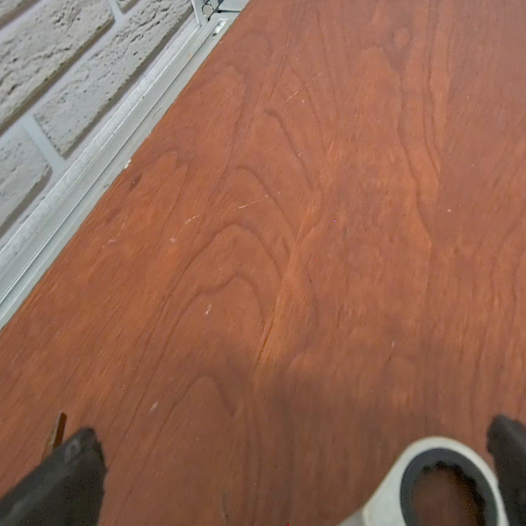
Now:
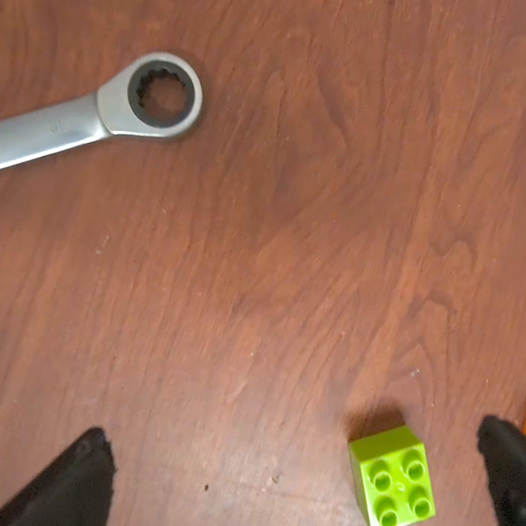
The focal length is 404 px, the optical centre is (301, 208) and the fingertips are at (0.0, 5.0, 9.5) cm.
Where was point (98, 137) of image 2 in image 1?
out of view
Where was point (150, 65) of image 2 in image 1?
[423, 458]
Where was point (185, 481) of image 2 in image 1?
out of view
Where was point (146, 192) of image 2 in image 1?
out of view
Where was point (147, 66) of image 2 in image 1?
[419, 460]
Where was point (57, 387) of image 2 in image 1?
out of view
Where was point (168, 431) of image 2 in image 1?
out of view
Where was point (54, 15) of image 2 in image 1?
[289, 410]
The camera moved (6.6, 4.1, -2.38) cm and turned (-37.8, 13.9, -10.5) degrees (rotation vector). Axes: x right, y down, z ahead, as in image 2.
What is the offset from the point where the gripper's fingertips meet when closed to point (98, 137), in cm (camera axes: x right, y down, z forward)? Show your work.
In image 1: out of view, so can't triangulate
Depth ≈ 18.3 cm
Right of the camera ≈ -9.2 cm
Down from the camera ≈ -3.0 cm
From the fingertips = (right, down, depth) − fingertips = (-9.2, -3.0, 18.3) − (0.0, 5.0, 9.5) = (-9.2, -8.0, 8.8) cm
Between the fingers? no
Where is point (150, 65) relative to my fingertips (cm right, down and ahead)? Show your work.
In image 1: (423, 458)
Lens distortion: small
With the camera's turn undone = (423, 458) rotated by (37.8, -13.9, 10.5) degrees = (292, 169)
Parallax in x = 292 − 150 = 142 px
Pixels from centre = 292 − 301 = -9 px
Depth = (focal length × move right − pixels from centre × move ahead) ÷ parallax = (404 × 6.6 − (-9) × (-2.38)) ÷ 142 = (2666.4 − 21.42) ÷ 142 = 2644.98 ÷ 142 = 18.6 cm
Right of the camera ≈ -7.0 cm
Down from the camera ≈ -6.2 cm
From the fingertips = (right, down, depth) − fingertips = (-7.0, -6.2, 18.6) − (0.0, 5.0, 9.5) = (-7.0, -11.2, 9.1) cm
Between the fingers? no
